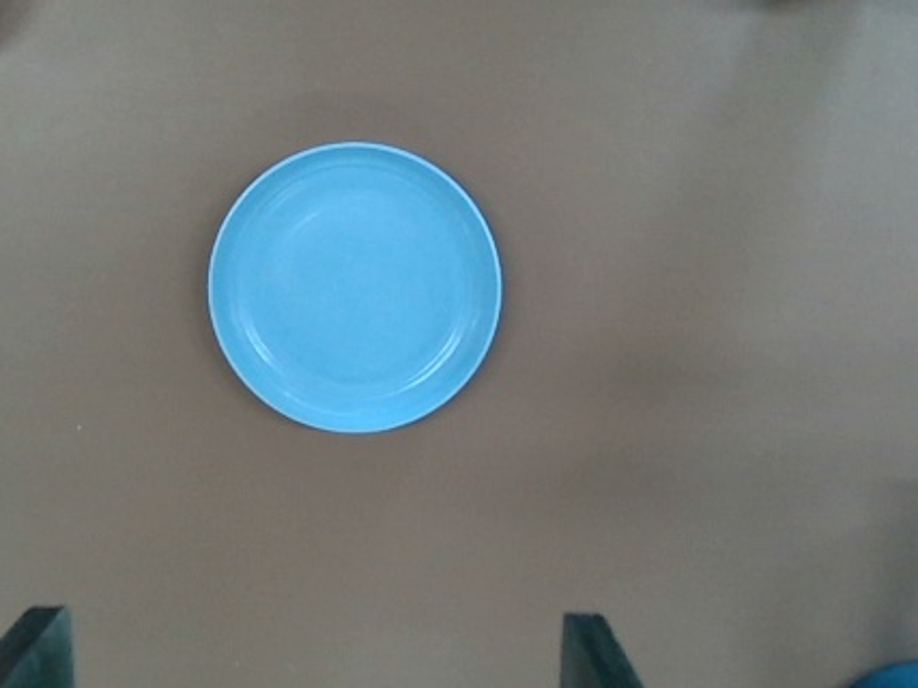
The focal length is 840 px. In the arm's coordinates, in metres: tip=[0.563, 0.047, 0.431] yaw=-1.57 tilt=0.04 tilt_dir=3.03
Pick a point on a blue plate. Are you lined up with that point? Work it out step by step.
Blue plate: pixel (355, 287)
Going straight down, the gripper lands at: (361, 319)
Offset right in the image ≈ -0.003 m
Offset up in the image ≈ 0.023 m
Image right, in the arm's axes = (cos(yaw), sin(yaw)) = (cos(-1.57), sin(-1.57)) = (0.001, -1.000)
Image up, in the arm's axes = (-sin(yaw), cos(yaw)) = (1.000, 0.001)
Move = offset right · image right + offset up · image up = -0.003 · (0.001, -1.000) + 0.023 · (1.000, 0.001) = (0.023, 0.003) m
Target = tip + move = (0.563, 0.047) + (0.023, 0.003) = (0.586, 0.050) m
Length of the move = √(0.023² + 0.003²) = 0.023 m
Lined up (within 0.02 m)? 0.023 ≥ 0.02, so no
